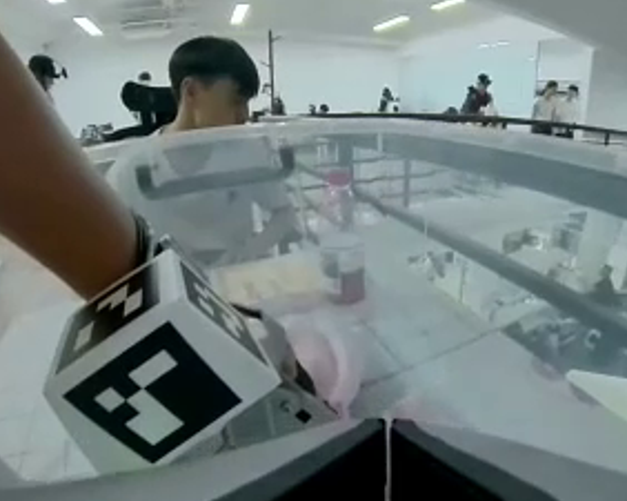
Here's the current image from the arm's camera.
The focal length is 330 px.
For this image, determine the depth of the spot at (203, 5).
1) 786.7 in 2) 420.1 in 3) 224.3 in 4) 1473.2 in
3)
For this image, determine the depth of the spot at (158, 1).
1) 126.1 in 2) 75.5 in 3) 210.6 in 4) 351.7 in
3)
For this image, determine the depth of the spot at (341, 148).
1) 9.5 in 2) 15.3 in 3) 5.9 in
2)
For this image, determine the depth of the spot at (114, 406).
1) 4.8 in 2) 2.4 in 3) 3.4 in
1)
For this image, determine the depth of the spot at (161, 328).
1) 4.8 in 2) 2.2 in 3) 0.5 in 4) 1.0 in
1)
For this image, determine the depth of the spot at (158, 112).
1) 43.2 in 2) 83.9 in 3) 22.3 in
1)
